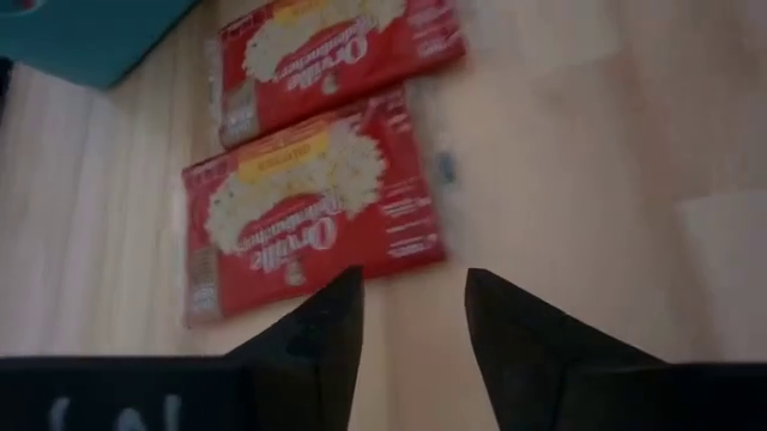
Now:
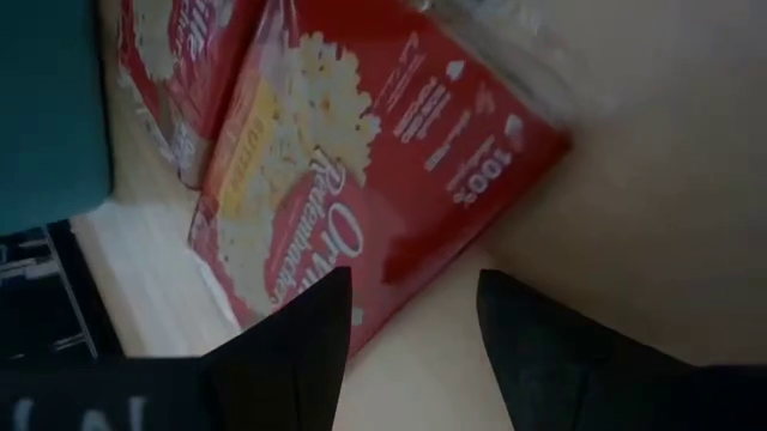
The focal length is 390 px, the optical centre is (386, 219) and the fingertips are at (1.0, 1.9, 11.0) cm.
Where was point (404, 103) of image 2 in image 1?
[395, 198]
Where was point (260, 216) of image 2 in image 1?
[268, 194]
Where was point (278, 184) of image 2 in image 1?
[294, 187]
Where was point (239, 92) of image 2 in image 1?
[305, 125]
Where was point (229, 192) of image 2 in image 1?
[253, 167]
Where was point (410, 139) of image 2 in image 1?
[388, 214]
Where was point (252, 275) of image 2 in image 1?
[232, 223]
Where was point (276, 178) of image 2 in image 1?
[295, 183]
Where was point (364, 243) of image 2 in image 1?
[331, 247]
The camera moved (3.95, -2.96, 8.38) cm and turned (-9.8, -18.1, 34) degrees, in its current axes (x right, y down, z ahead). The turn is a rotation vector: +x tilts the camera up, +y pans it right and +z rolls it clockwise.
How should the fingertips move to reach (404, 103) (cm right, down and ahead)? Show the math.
Match in image 1: (395, 198)
Lens distortion: small
With the camera's turn undone = (395, 198) rotated by (9.8, 18.1, -34) degrees = (483, 91)
Disparity in x = 483 - 404 = 79 px
Pixels from centre = 483 - 386 = 97 px
Depth = (focal length * move right - pixels from centre * move ahead) / disparity = (390 * 3.95 - 97 * 8.38) / 79 = (1540.5 - 812.86) / 79 = 727.64 / 79 = 9.2 cm
Right of the camera = (x - centre x) * depth / focal length = (404 - 386) * 9.2 / 390 = 0.4 cm
Down from the camera = (y - centre y) * depth / focal length = (103 - 219) * 9.2 / 390 = -2.7 cm
From the fingertips = (right, down, depth) - fingertips = (0.4, -2.7, 9.2) - (1.0, 1.9, 11.0) = (-0.6, -4.6, -1.8) cm
If I closed now, would that point be between the fingertips? no
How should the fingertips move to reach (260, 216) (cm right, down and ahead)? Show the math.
Match in image 1: (268, 194)
Lens distortion: small
With the camera's turn undone = (268, 194) rotated by (9.8, 18.1, -34) degrees = (374, 165)
Disparity in x = 374 - 260 = 114 px
Pixels from centre = 374 - 386 = -12 px
Depth = (focal length * move right - pixels from centre * move ahead) / disparity = (390 * 3.95 - (-12) * 8.38) / 114 = (1540.5 - (-100.56)) / 114 = 1641.06 / 114 = 14.4 cm
Right of the camera = (x - centre x) * depth / focal length = (260 - 386) * 14.4 / 390 = -4.7 cm
Down from the camera = (y - centre y) * depth / focal length = (216 - 219) * 14.4 / 390 = -0.1 cm
From the fingertips = (right, down, depth) - fingertips = (-4.7, -0.1, 14.4) - (1.0, 1.9, 11.0) = (-5.7, -2.0, 3.4) cm
If I closed now, would that point be between the fingertips? no
